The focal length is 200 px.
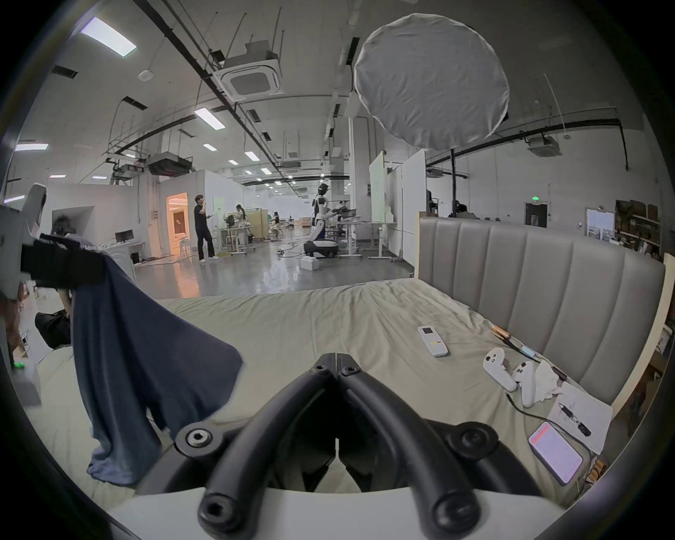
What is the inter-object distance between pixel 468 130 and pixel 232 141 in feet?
25.669

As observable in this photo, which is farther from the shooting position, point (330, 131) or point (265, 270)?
point (330, 131)

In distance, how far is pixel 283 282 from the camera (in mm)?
2749

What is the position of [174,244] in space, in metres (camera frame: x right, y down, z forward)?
(-5.972, -0.962, 5.704)

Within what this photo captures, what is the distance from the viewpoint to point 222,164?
612.3 centimetres

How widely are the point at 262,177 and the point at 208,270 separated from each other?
4770mm

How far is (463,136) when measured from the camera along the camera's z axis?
79.7cm

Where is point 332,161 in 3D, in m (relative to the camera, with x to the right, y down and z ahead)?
(-0.210, -4.025, 6.694)

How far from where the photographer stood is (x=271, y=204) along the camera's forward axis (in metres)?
6.767

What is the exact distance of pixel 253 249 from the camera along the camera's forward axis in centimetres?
565.8

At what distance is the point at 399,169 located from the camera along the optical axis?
3.241 metres

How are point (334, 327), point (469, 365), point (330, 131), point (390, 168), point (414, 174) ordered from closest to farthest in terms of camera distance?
point (469, 365) → point (334, 327) → point (414, 174) → point (390, 168) → point (330, 131)

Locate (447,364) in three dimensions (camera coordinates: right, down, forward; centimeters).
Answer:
(28.2, 24.2, 42.5)

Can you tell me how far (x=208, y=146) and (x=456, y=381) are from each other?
8.833m

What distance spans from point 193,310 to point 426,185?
2733 millimetres

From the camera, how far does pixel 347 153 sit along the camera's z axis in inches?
252.47

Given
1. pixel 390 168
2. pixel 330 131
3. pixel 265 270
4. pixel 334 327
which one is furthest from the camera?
pixel 330 131

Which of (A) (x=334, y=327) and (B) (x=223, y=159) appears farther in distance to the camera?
(B) (x=223, y=159)

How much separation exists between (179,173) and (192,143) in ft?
3.884

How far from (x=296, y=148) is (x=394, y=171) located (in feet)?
16.789

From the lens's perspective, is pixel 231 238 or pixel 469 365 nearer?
pixel 469 365

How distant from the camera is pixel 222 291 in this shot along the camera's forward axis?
2460mm

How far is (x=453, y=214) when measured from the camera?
4.089 ft
